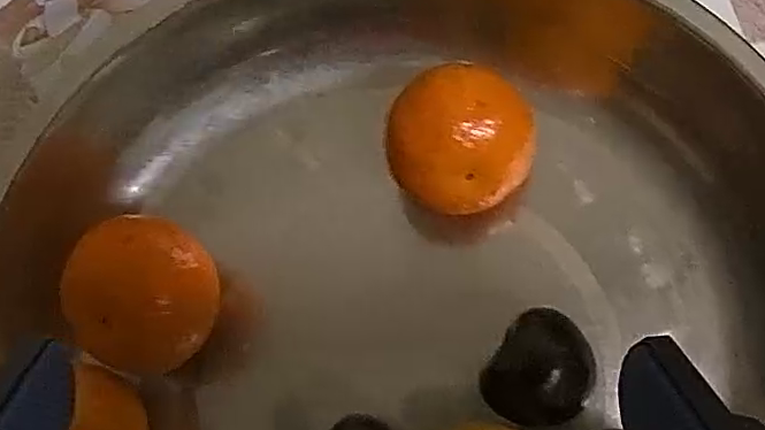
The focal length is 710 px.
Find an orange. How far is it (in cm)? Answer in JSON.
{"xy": [463, 132], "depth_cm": 15.9}
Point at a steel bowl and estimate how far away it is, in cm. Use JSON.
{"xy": [687, 200], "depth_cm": 16.8}
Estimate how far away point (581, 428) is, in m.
0.157
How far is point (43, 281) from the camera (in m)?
0.183
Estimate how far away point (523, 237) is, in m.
0.178
